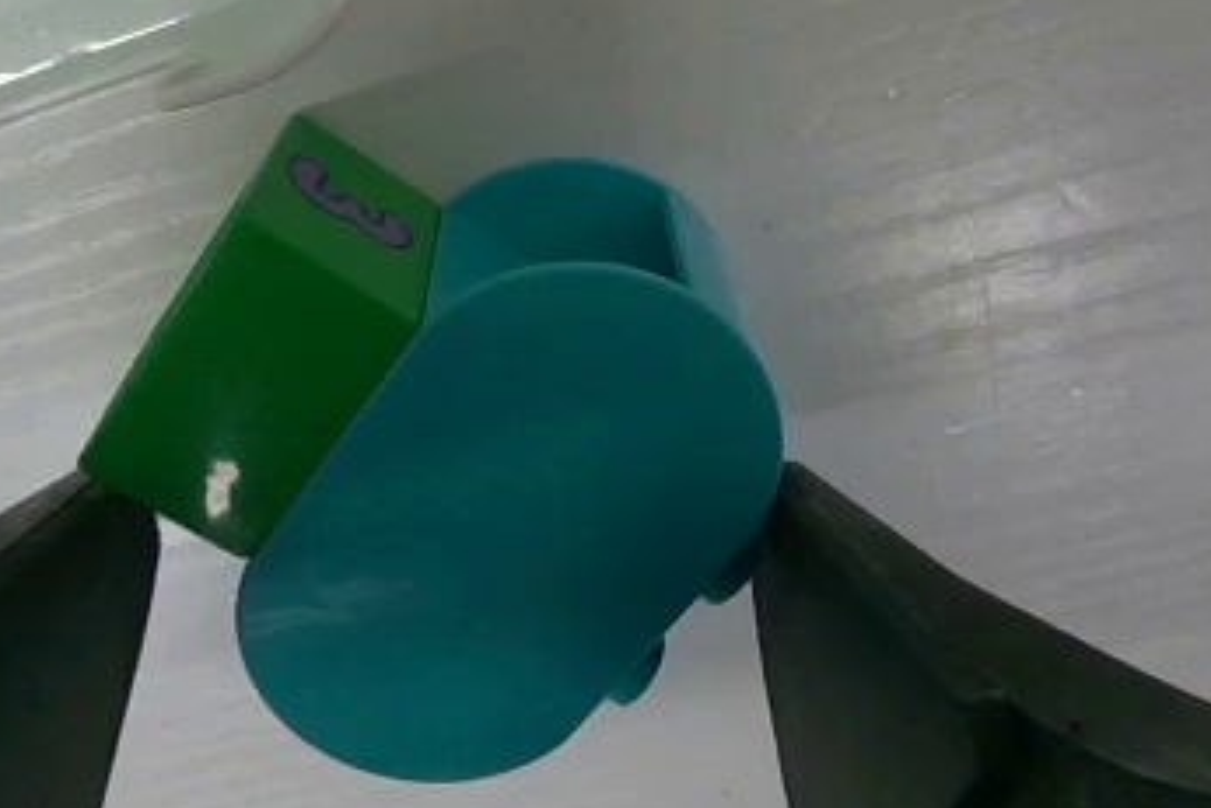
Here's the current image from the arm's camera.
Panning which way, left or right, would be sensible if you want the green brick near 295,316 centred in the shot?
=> Left
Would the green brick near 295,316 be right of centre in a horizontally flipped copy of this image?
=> Yes
